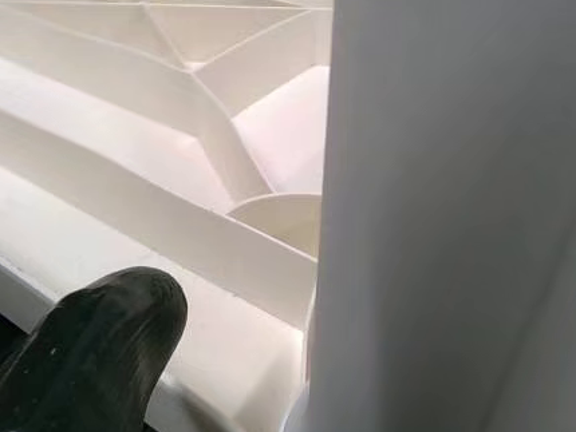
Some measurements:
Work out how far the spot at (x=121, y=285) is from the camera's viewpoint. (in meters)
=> 0.08
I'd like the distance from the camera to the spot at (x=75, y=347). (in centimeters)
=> 6
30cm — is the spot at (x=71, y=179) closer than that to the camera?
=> Yes
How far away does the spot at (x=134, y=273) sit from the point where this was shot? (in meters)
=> 0.09
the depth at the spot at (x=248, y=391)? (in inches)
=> 5
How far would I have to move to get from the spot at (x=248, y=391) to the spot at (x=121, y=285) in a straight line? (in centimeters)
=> 5
